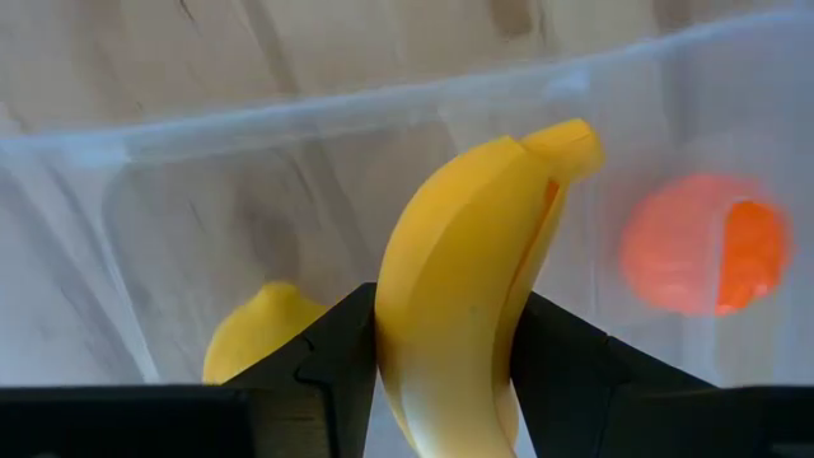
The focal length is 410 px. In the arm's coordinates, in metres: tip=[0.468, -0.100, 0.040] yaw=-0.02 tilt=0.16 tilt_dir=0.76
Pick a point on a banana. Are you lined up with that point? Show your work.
Banana: pixel (471, 280)
Spot straight below the gripper: (448, 305)
Offset right in the image ~ 0.000 m
Offset up in the image ~ 0.017 m
Image right, in the arm's axes = (cos(yaw), sin(yaw)) = (cos(-0.02), sin(-0.02)) = (1.000, -0.020)
Image up, in the arm's axes = (-sin(yaw), cos(yaw)) = (0.020, 1.000)
Move = offset right * image right + offset up * image up = 0.000 * (1.000, -0.020) + 0.017 * (0.020, 1.000) = (0.000, 0.017) m
Target = tip + move = (0.468, -0.100) + (0.000, 0.017) = (0.468, -0.083) m
Length of the move = sqrt(0.000**2 + 0.017**2) = 0.017 m
Lined up (within 0.02 m)? 0.017 < 0.02, so yes
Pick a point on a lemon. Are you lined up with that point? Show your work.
Lemon: pixel (261, 333)
Spot straight below the gripper: (448, 305)
Offset right in the image ~ -0.052 m
Offset up in the image ~ -0.011 m
Image right, in the arm's axes = (cos(yaw), sin(yaw)) = (cos(-0.02), sin(-0.02)) = (1.000, -0.020)
Image up, in the arm's axes = (-sin(yaw), cos(yaw)) = (0.020, 1.000)
Move = offset right * image right + offset up * image up = -0.052 * (1.000, -0.020) + (-0.011) * (0.020, 1.000) = (-0.052, -0.010) m
Target = tip + move = (0.468, -0.100) + (-0.052, -0.010) = (0.416, -0.110) m
Length of the move = sqrt((-0.052)**2 + (-0.010)**2) = 0.053 m
Lined up (within 0.02 m)? 0.053 >= 0.02, so no
